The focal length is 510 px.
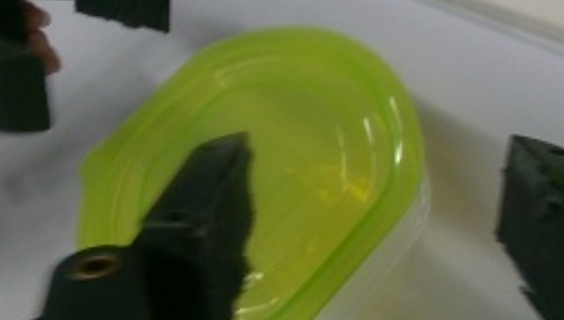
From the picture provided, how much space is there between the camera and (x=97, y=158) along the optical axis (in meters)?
0.174

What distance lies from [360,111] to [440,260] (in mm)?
62

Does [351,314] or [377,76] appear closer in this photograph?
[377,76]

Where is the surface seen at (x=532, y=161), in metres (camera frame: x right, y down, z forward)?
(0.044, 0.000, 0.085)

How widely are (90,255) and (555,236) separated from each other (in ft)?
0.223

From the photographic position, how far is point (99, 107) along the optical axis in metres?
0.302

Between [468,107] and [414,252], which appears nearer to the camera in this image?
[414,252]

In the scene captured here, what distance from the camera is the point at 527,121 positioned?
0.181 metres

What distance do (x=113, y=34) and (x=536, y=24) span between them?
0.258 meters

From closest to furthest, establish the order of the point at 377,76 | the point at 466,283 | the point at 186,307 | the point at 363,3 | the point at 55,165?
the point at 186,307, the point at 377,76, the point at 466,283, the point at 363,3, the point at 55,165

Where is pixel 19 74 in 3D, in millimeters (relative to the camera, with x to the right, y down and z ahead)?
(-66, -22, 136)

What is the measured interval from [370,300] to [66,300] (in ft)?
0.414

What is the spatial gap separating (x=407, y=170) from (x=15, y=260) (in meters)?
0.218

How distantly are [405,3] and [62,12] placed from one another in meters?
0.267

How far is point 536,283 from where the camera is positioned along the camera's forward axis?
0.080m

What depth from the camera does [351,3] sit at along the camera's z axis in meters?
0.257

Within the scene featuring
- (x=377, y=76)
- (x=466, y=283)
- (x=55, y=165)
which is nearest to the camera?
(x=377, y=76)

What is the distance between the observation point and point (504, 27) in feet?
0.672

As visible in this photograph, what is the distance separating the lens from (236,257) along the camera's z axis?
0.287 ft

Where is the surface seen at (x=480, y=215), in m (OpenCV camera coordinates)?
(0.069, 0.019, 0.171)

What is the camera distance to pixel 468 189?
0.178 m

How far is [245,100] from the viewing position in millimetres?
168

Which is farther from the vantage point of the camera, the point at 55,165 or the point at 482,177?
the point at 55,165
